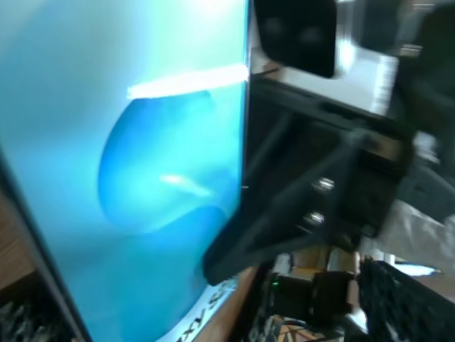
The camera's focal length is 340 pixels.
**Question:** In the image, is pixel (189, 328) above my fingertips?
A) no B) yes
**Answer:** A

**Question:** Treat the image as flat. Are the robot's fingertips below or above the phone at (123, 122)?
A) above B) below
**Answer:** B

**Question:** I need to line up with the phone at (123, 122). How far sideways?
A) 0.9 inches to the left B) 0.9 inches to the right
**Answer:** A

